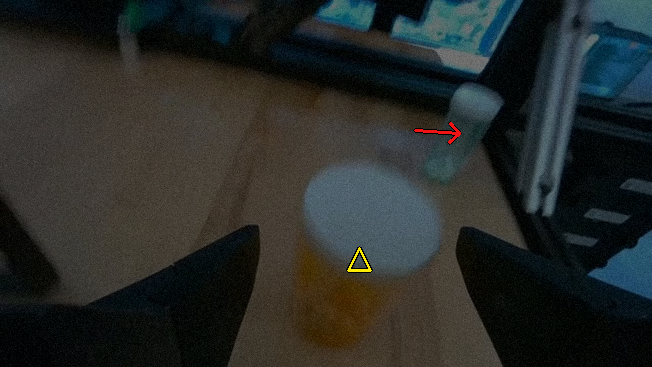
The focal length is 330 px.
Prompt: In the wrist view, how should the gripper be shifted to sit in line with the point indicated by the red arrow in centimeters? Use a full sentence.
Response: Aiming the tool tip at the point indicated by the red arrow without moving forward requires 7.0 cm to the right and 1.7 cm up.

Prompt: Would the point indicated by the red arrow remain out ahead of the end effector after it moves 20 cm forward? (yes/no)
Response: No

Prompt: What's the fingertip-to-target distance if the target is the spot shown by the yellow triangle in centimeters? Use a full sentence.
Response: From the end effector fingertips to the spot shown by the yellow triangle it is 1.7 cm.

